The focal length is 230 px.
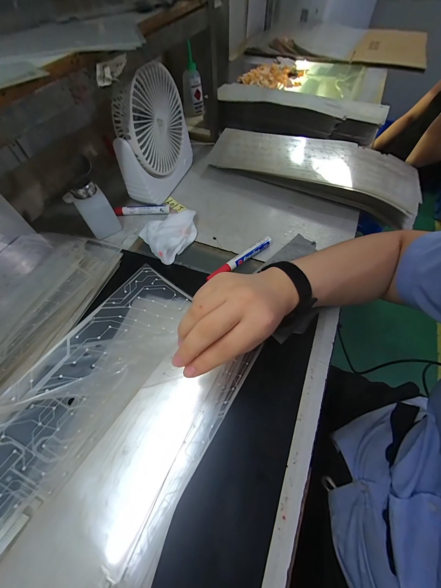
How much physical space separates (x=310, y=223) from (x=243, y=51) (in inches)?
47.66

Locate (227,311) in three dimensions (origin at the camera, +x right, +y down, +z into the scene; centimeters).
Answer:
(0.6, 1.4, 18.8)

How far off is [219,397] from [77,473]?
173mm

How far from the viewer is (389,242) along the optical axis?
0.317 metres

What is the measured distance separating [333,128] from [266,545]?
0.749 meters

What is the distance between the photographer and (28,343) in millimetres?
312

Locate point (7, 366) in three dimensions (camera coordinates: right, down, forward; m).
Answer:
(-0.277, 0.095, 0.299)

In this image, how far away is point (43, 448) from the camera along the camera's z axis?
0.249 m

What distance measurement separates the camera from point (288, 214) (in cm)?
47.2

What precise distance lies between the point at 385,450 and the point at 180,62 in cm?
98.5

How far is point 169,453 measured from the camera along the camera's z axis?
0.851 ft

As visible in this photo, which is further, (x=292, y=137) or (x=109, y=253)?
(x=292, y=137)

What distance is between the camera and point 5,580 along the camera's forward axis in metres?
0.213

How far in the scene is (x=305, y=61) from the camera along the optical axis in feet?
3.489

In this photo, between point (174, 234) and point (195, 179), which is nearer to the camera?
point (174, 234)

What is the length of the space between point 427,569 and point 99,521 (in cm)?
34.9

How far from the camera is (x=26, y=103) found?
21.7 cm

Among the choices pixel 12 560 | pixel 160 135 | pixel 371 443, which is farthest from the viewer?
pixel 160 135

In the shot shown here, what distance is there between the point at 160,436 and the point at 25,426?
0.476ft

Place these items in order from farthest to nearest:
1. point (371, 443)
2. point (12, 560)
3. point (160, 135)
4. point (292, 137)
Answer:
point (292, 137) → point (160, 135) → point (371, 443) → point (12, 560)

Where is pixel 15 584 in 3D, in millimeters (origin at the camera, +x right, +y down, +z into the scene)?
(-189, 268, 212)

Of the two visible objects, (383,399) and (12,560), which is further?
(383,399)

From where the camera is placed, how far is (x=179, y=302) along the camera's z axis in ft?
1.182
